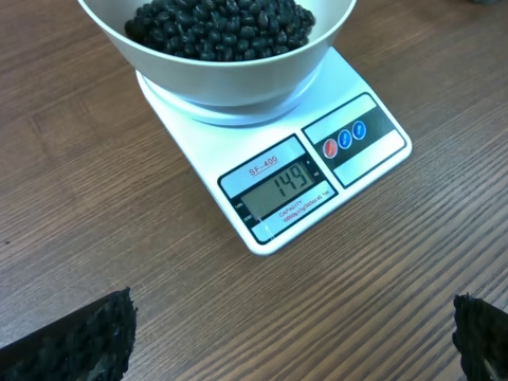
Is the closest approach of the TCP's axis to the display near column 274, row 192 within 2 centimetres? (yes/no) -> No.
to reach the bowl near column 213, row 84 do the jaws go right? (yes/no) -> No.
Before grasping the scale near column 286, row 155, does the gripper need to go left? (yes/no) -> Yes.
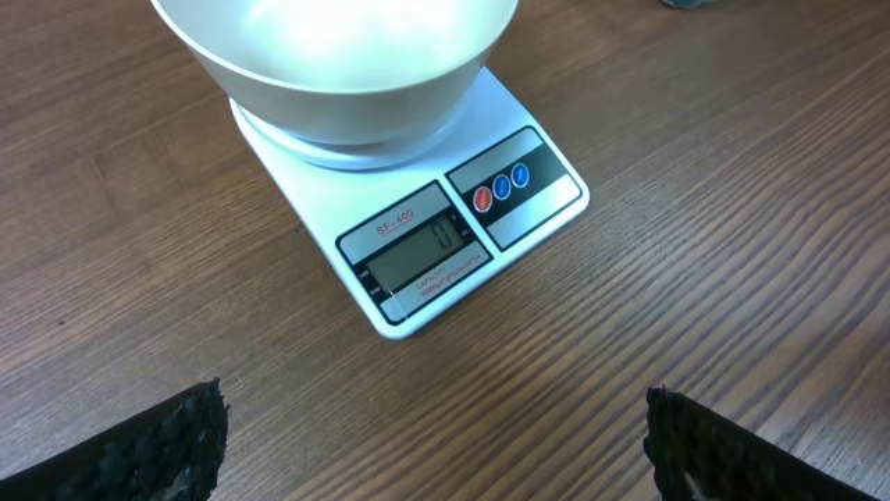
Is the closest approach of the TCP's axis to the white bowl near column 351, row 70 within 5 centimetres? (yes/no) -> No.
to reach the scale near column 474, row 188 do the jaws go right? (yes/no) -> Yes.
